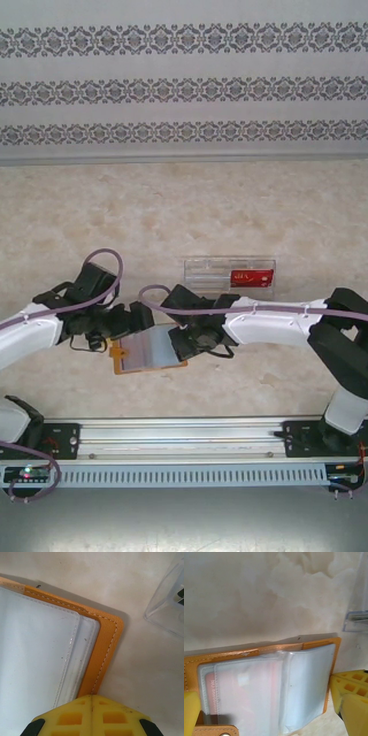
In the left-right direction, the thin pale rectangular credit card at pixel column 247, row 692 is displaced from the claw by 2 centimeters to the left.
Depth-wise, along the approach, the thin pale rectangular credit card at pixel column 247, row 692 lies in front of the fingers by 2 centimeters.
